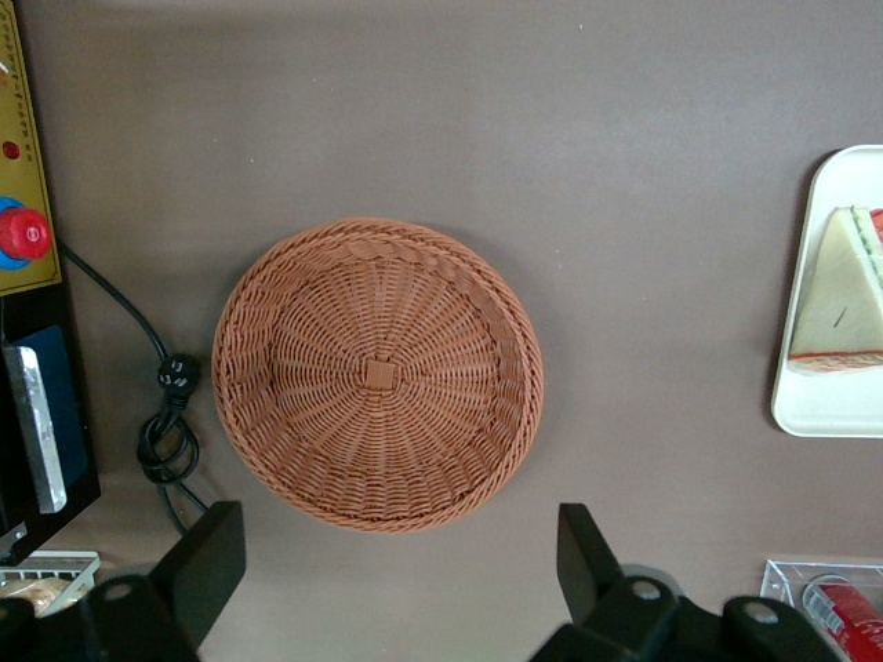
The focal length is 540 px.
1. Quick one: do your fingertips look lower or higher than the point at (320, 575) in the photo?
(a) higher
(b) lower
(a)
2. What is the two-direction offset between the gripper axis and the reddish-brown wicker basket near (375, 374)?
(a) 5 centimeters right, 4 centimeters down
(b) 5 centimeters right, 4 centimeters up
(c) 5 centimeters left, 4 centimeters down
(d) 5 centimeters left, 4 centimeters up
(c)
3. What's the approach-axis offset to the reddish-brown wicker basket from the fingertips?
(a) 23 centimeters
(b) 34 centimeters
(b)
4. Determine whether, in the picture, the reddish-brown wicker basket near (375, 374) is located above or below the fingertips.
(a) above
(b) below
(a)
